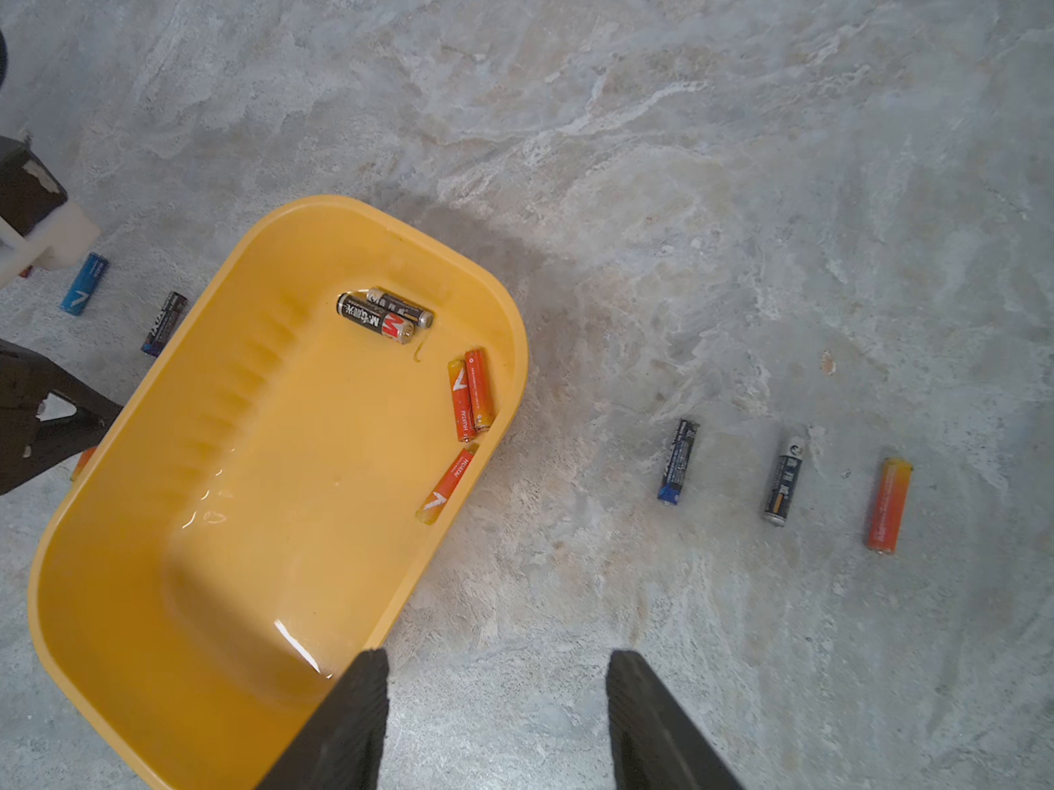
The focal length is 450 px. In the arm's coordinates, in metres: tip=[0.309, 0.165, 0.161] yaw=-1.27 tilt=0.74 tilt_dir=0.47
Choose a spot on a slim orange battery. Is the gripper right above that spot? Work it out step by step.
Slim orange battery: at (464, 418)
Spot straight below the gripper: (541, 593)
Gap right in the picture ≈ -0.041 m
Gap up in the picture ≈ 0.087 m
Picture right, in the arm's axes = (cos(yaw), sin(yaw)) = (cos(-1.27), sin(-1.27)) = (0.296, -0.955)
Picture up, in the arm's axes = (-sin(yaw), cos(yaw)) = (0.955, 0.296)
Move = gap right × picture right + gap up × picture up = -0.041 × (0.296, -0.955) + 0.087 × (0.955, 0.296) = (0.071, 0.065) m
New position = tip + move = (0.309, 0.165) + (0.071, 0.065) = (0.380, 0.230) m
Distance to move = √(0.071² + 0.065²) = 0.096 m
Lined up (within 0.02 m)? 0.096 ≥ 0.02, so no
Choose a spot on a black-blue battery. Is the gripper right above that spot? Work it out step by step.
Black-blue battery: at (81, 298)
Spot straight below the gripper: (541, 593)
Gap right in the picture ≈ -0.326 m
Gap up in the picture ≈ 0.180 m
Picture right, in the arm's axes = (cos(yaw), sin(yaw)) = (cos(-1.27), sin(-1.27)) = (0.296, -0.955)
Picture up, in the arm's axes = (-sin(yaw), cos(yaw)) = (0.955, 0.296)
Move = gap right × picture right + gap up × picture up = -0.326 × (0.296, -0.955) + 0.180 × (0.955, 0.296) = (0.075, 0.365) m
New position = tip + move = (0.309, 0.165) + (0.075, 0.365) = (0.384, 0.530) m
Distance to move = √(0.075² + 0.365²) = 0.373 m
Lined up (within 0.02 m)? 0.373 ≥ 0.02, so no
